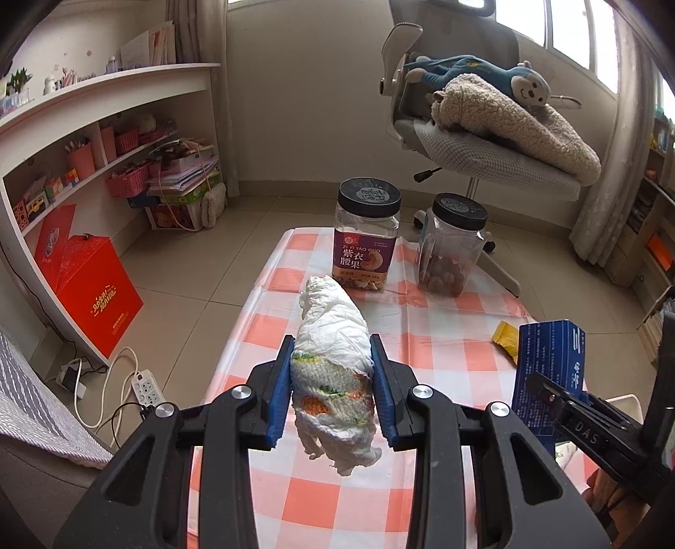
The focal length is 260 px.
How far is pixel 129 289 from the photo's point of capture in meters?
0.661

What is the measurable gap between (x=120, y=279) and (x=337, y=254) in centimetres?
70.6

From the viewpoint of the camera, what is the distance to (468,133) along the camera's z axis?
0.409 meters

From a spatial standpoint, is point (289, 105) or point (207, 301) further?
point (289, 105)

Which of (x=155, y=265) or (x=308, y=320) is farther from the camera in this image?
(x=155, y=265)

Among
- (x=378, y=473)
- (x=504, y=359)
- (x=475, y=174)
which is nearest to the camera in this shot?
(x=378, y=473)

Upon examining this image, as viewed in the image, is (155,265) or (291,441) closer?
(291,441)

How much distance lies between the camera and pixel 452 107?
0.364m

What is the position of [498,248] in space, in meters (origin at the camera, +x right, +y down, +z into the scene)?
(0.773, -0.147, 1.026)

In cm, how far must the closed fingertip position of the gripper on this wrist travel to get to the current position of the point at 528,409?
18.2

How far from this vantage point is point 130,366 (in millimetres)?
558

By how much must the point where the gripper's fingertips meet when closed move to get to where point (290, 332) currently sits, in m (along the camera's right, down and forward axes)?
(-0.062, 0.042, 0.245)

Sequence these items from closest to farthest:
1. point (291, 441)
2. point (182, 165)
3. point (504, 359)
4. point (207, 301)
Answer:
1. point (291, 441)
2. point (504, 359)
3. point (207, 301)
4. point (182, 165)

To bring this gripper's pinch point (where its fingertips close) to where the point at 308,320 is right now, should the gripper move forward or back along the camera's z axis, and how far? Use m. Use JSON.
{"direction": "back", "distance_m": 0.020}

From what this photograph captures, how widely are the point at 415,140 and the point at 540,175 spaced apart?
0.307 m

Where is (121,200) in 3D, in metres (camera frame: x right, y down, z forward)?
(-1.007, -0.377, 0.895)

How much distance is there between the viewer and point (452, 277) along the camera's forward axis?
16.56 inches

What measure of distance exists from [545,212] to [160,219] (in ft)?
6.817

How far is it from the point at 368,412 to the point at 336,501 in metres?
0.218

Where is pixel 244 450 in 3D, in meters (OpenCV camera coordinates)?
(-0.025, 0.048, 0.059)

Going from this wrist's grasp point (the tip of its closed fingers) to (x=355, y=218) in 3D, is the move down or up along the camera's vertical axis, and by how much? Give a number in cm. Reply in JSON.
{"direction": "up", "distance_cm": 11.9}

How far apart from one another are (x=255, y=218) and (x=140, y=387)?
2.848ft

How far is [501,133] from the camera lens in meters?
0.376

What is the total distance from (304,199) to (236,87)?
0.687m

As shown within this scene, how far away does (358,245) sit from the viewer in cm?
37.8

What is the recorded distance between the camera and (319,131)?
41.70 inches

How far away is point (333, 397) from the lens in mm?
89
